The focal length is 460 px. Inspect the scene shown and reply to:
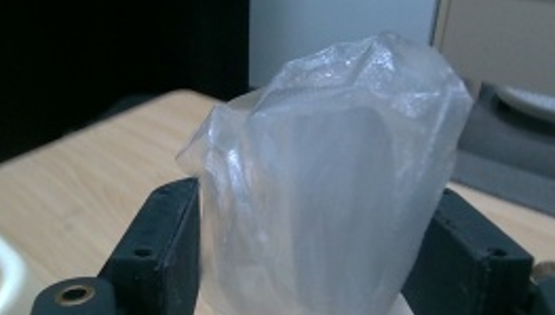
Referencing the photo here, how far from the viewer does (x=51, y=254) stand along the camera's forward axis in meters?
0.400

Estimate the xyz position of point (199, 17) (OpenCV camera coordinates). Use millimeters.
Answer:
(-267, -472, 1579)

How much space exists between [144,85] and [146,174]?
118.5 cm

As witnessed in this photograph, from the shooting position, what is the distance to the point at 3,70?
1215 mm

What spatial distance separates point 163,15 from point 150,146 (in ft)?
3.632

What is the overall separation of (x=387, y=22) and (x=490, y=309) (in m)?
1.576

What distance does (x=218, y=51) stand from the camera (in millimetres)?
1654

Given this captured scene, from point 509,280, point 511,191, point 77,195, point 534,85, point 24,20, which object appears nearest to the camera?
point 509,280

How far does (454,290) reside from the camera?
3.09 inches

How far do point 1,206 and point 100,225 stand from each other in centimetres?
12.0

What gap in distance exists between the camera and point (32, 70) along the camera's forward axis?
50.46 inches

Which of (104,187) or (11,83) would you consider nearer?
(104,187)

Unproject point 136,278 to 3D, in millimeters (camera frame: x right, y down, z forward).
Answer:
(-22, 19, 70)

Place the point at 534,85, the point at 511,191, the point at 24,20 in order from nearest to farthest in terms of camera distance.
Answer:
the point at 24,20 < the point at 534,85 < the point at 511,191

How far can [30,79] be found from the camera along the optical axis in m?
1.281

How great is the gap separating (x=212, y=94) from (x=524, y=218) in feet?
4.629

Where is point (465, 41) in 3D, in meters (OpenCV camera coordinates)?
(0.569, -0.351, 1.433)

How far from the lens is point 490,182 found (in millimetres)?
1530

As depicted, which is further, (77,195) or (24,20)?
(24,20)

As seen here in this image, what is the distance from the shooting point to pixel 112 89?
152.2 centimetres

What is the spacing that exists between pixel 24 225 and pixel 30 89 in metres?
1.005

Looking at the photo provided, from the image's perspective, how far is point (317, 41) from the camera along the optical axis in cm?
173.2

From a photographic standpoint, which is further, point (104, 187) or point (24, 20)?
point (24, 20)
